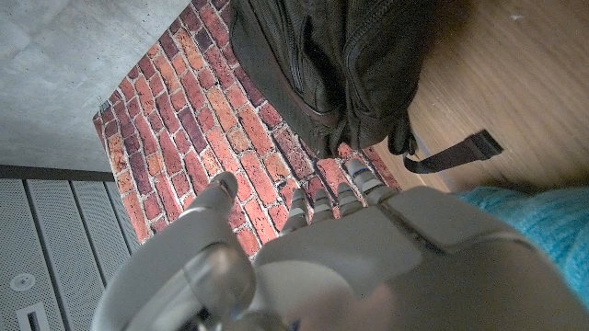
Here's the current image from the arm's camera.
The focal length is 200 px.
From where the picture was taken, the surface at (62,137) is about 114.0 cm away.
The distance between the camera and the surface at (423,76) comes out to 24.9 cm.
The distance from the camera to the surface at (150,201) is 76.8 cm.
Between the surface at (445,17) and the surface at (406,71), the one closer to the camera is the surface at (406,71).
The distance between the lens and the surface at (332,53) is 15.7 cm.
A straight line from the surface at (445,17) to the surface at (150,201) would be 91.4 cm long.
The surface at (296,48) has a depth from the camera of 17.8 cm.
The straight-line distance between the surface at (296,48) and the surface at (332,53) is 3.7 cm.
